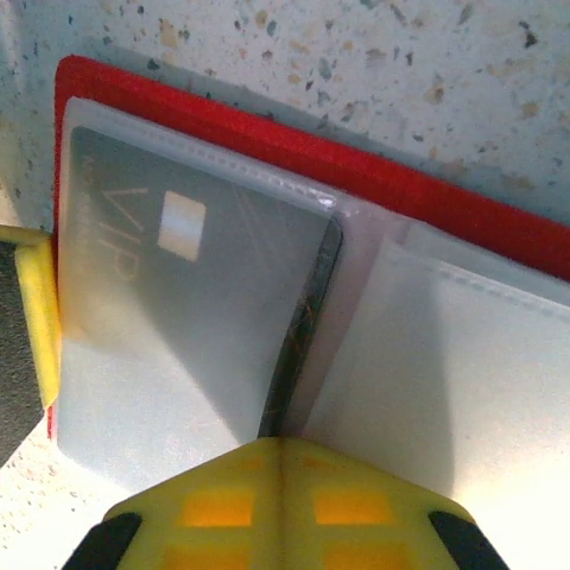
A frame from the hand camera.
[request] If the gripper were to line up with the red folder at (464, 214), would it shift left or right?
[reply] Right.
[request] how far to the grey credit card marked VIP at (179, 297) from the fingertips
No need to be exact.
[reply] Approximately 4 centimetres.
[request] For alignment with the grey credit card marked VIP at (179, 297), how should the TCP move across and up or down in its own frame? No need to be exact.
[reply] 2 centimetres left / 3 centimetres up.
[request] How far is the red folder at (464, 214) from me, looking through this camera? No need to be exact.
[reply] Approximately 7 centimetres.
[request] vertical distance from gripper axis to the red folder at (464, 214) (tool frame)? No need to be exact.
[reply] 5 centimetres up.
